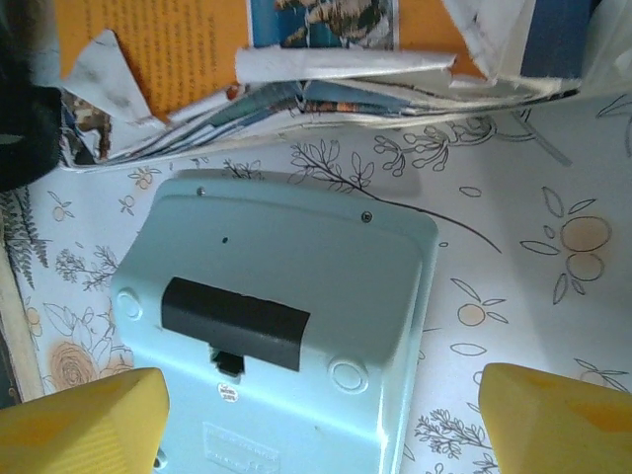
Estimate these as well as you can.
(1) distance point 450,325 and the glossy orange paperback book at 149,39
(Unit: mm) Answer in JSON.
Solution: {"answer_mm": 161}
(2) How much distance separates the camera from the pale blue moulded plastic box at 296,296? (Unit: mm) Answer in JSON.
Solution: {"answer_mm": 123}
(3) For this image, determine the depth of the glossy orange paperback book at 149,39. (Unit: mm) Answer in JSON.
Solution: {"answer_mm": 156}
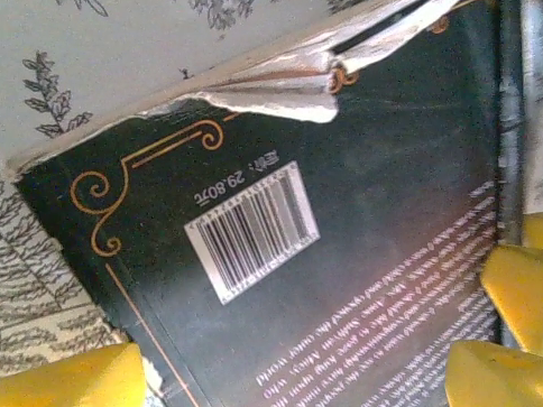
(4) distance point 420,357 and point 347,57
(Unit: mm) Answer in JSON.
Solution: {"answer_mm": 108}
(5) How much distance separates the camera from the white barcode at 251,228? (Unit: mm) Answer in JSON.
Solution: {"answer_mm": 101}
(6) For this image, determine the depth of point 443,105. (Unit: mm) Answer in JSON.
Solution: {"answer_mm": 124}
